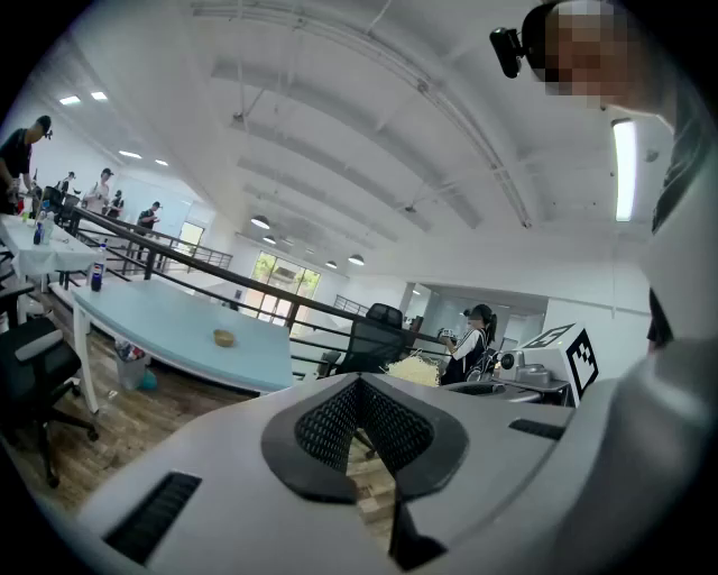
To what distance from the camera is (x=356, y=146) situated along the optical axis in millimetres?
2648

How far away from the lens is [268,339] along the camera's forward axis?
0.977 m

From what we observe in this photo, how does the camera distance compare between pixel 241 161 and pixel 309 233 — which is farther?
pixel 309 233

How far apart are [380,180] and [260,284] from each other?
3.455 meters

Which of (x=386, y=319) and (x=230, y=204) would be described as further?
(x=230, y=204)

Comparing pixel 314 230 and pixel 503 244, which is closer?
pixel 503 244

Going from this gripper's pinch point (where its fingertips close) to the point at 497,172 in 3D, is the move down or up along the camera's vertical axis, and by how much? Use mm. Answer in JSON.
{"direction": "up", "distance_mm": 1689}

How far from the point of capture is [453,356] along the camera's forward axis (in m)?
1.329

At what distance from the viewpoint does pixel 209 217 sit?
442.1cm

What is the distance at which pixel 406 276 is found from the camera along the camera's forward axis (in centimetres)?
497.0

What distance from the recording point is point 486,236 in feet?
10.197

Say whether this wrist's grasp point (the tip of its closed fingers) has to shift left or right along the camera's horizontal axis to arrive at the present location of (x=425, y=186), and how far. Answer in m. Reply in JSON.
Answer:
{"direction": "right", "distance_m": 1.390}

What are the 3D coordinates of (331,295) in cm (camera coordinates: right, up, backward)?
(-110.3, -33.7, -729.2)

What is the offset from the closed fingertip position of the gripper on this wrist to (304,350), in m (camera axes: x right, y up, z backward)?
(-0.526, -0.569, -1.473)

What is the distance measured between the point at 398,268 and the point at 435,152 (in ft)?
11.772

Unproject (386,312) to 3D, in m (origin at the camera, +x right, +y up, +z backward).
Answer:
(0.279, -0.232, -1.570)

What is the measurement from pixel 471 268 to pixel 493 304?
1.777 metres

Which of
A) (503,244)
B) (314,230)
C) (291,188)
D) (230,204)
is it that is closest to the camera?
(503,244)

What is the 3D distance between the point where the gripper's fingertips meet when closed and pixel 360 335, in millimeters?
1457

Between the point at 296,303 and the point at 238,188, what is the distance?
19.835ft

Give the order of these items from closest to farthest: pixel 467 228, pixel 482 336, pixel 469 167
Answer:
pixel 482 336
pixel 469 167
pixel 467 228

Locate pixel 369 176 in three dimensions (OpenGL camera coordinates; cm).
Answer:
(29.1, 253.9, -344.7)

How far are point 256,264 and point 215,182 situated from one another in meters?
3.693

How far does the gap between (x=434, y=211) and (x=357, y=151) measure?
2230 mm

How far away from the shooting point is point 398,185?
11.060ft

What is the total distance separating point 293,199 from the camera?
5.104 meters

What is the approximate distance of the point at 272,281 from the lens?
6.618m
